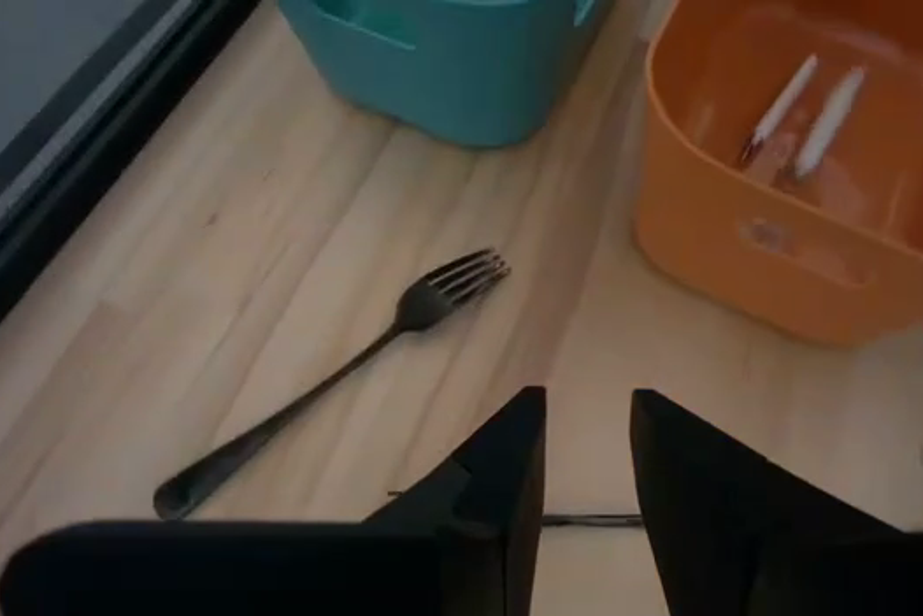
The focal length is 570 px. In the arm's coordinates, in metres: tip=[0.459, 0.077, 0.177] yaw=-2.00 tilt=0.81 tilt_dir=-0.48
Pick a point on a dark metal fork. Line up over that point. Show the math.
Dark metal fork: pixel (434, 300)
Spot straight below the gripper: (549, 528)
Gap right in the picture ~ -0.060 m
Gap up in the picture ~ 0.110 m
Picture right, in the arm's axes = (cos(yaw), sin(yaw)) = (cos(-2.00), sin(-2.00)) = (-0.416, -0.909)
Picture up, in the arm's axes = (-sin(yaw), cos(yaw)) = (0.909, -0.416)
Move = gap right * picture right + gap up * picture up = -0.060 * (-0.416, -0.909) + 0.110 * (0.909, -0.416) = (0.125, 0.009) m
New position = tip + move = (0.459, 0.077) + (0.125, 0.009) = (0.584, 0.086) m
Distance to move = sqrt(0.125**2 + 0.009**2) = 0.125 m
Lined up before moving (within 0.02 m)? 0.125 >= 0.02, so no
